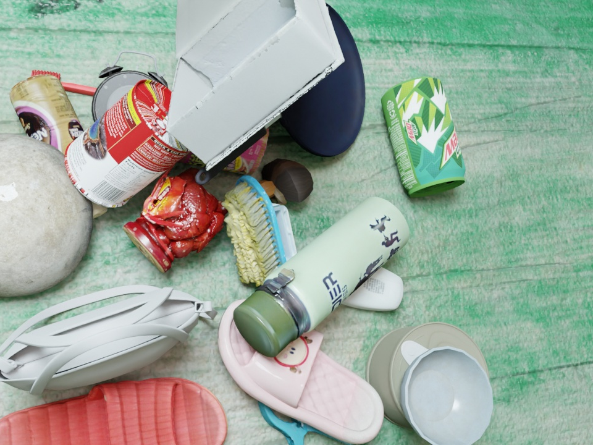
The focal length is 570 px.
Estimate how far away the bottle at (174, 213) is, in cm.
63.9
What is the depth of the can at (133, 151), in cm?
59.7
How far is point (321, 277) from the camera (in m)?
0.597
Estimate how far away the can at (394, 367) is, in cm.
68.5
